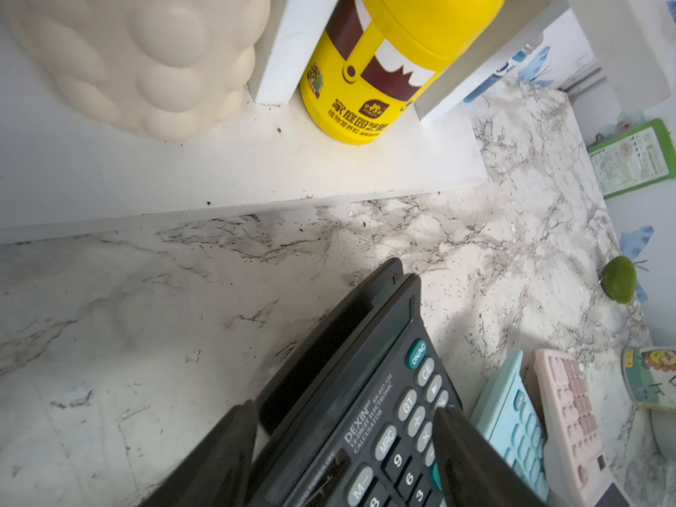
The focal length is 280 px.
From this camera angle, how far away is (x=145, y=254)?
151 millimetres

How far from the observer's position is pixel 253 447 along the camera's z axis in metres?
0.098

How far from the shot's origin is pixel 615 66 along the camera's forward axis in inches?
5.19

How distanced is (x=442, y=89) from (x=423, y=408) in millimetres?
237

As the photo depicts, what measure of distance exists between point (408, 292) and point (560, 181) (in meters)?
0.466

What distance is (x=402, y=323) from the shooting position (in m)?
0.143

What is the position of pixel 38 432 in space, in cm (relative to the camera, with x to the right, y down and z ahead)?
(-12.5, 7.0, 11.9)

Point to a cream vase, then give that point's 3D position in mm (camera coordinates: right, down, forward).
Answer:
[144, 66], at (-71, -64, 107)

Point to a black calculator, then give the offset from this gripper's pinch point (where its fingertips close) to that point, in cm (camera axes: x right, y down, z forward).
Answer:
(373, 394), offset (1.5, 1.2, 4.2)

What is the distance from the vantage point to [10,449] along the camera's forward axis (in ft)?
0.376

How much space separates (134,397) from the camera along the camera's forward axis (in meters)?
0.137

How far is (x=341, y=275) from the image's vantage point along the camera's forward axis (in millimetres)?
208

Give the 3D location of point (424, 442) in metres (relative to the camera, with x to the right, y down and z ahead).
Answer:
(0.050, 0.103, 0.163)

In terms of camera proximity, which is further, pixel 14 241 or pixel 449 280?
pixel 449 280

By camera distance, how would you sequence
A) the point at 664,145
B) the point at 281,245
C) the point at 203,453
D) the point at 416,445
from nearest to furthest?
1. the point at 203,453
2. the point at 416,445
3. the point at 281,245
4. the point at 664,145

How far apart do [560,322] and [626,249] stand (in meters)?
0.375

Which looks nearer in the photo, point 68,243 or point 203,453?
point 203,453

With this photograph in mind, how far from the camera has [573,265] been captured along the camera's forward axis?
40.7 cm

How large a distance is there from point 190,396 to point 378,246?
6.18 inches
